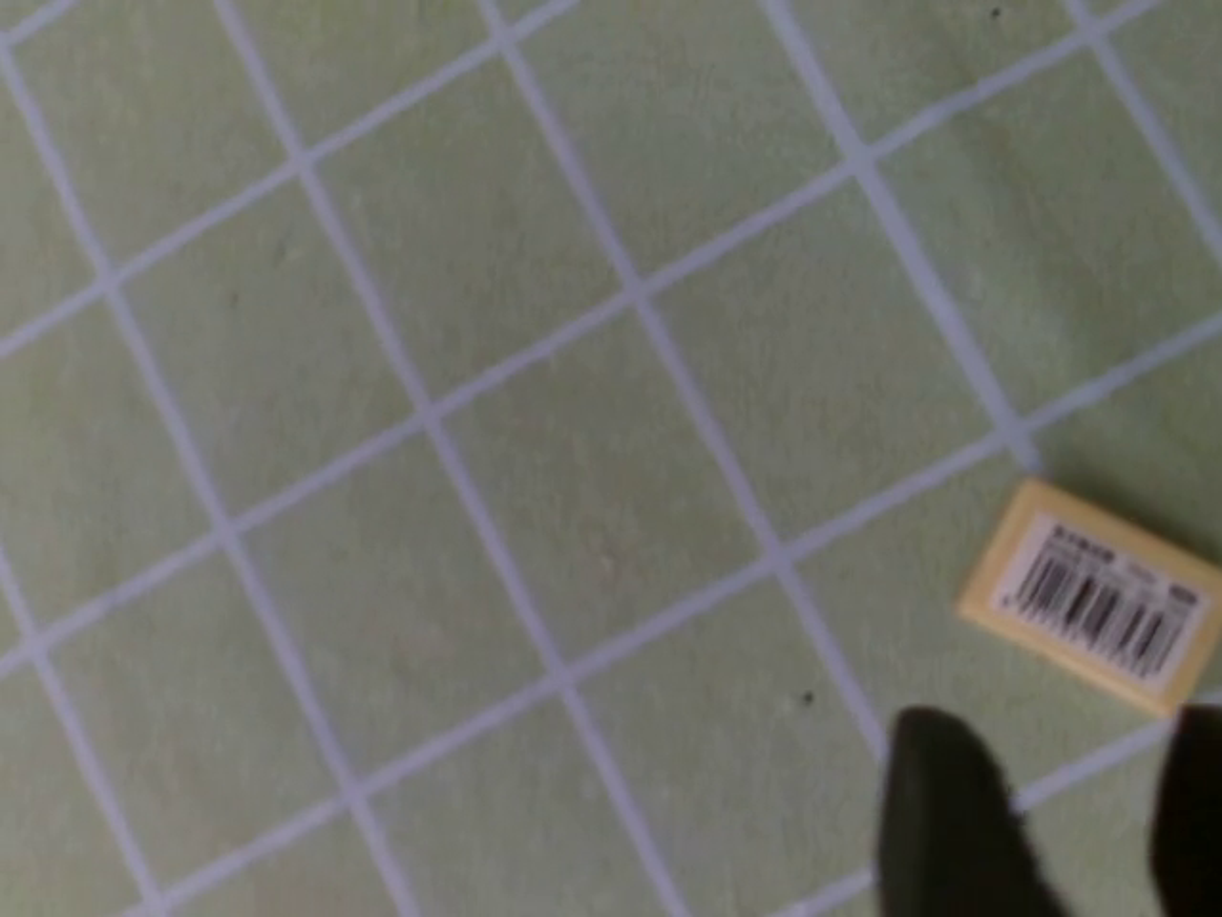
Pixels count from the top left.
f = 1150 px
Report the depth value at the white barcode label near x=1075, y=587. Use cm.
17.9 cm

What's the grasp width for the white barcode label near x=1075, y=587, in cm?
1.6 cm

